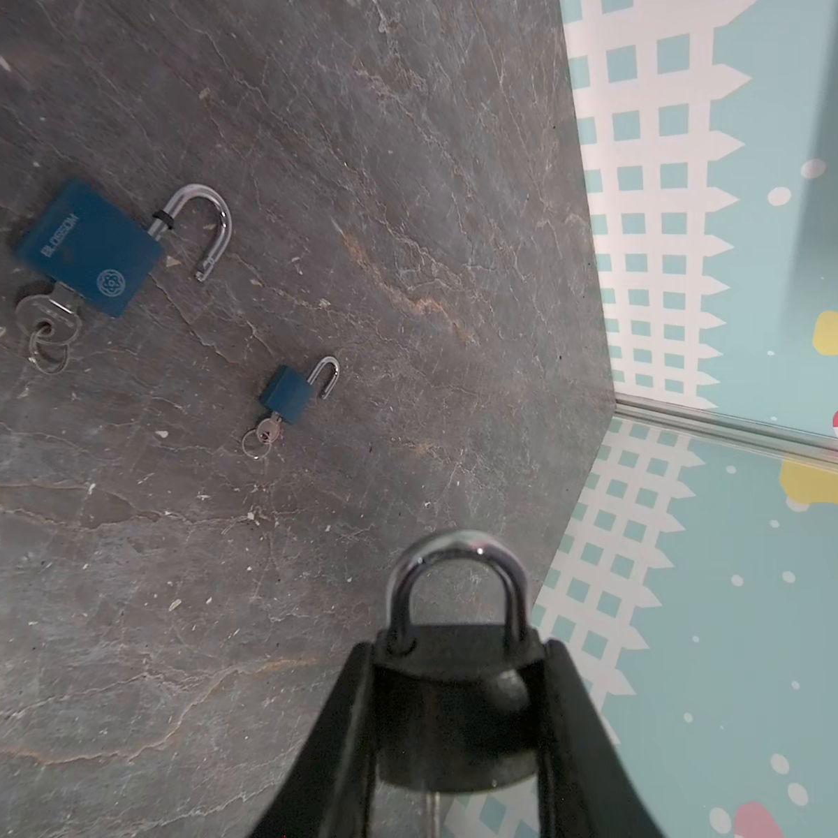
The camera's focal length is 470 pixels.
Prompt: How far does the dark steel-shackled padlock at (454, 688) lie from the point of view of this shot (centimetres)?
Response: About 8.1 centimeters from the camera.

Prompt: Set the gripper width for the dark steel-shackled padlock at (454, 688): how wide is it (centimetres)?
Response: The dark steel-shackled padlock at (454, 688): about 3.0 centimeters.

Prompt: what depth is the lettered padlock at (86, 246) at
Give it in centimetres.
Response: It's roughly 17.8 centimeters from the lens.

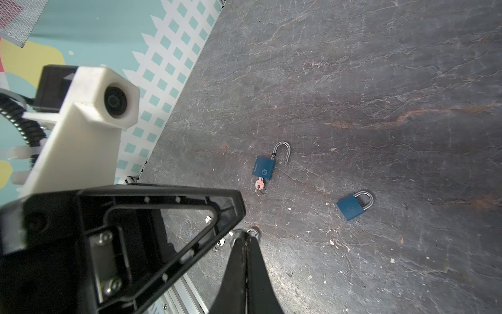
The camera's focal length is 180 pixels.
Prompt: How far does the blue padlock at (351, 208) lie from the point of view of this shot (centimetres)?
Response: About 23.2 centimeters from the camera.

